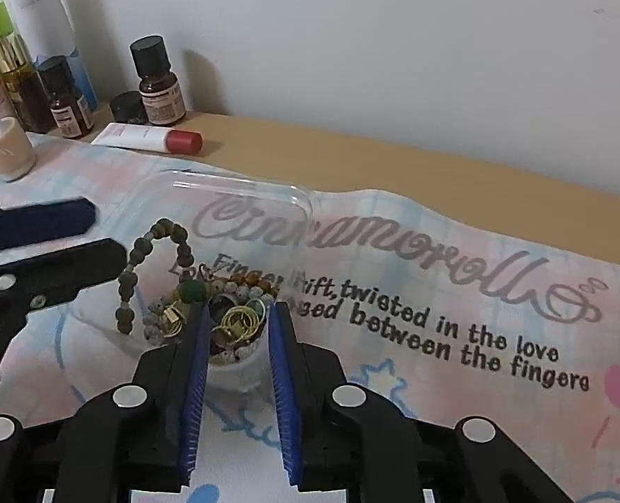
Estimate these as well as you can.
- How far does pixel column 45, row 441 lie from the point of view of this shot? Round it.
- 0.06 m, roughly.
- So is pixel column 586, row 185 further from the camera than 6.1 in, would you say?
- Yes.
